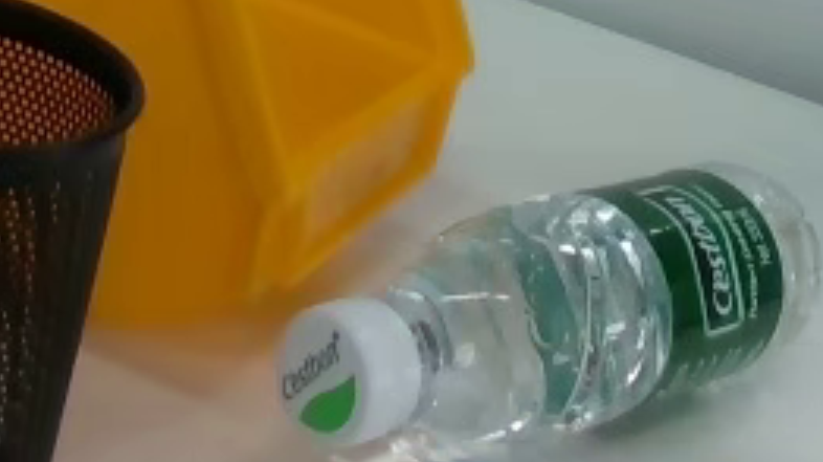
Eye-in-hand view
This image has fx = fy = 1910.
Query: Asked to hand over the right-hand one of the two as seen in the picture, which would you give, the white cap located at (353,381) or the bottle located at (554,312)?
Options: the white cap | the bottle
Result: the bottle
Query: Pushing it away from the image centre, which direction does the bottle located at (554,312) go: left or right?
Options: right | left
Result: right
